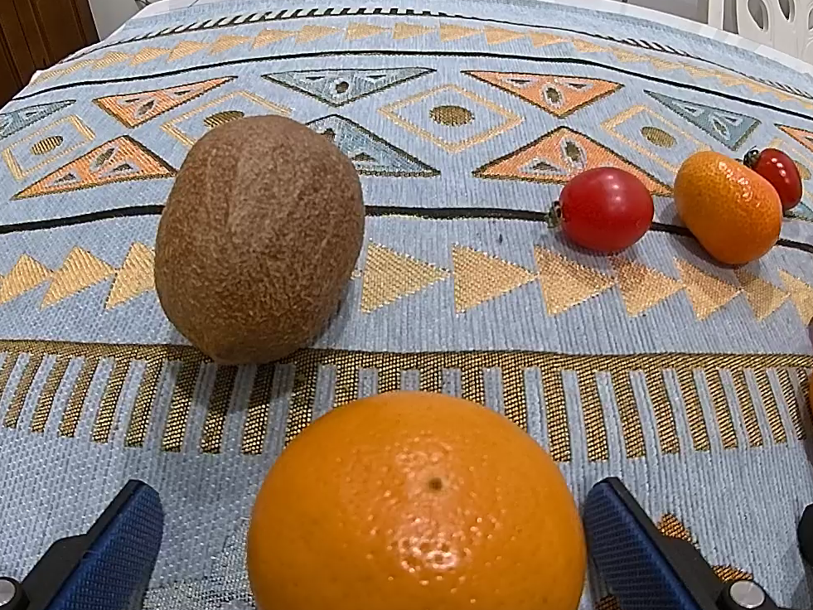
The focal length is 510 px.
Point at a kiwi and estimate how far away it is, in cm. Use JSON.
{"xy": [259, 234], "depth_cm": 10.0}
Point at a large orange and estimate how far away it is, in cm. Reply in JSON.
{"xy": [416, 537], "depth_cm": 6.2}
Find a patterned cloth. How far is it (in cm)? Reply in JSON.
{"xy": [6, 369], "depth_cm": 13.0}
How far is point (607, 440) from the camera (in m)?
0.117
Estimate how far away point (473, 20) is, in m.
0.267
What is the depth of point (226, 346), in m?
0.111
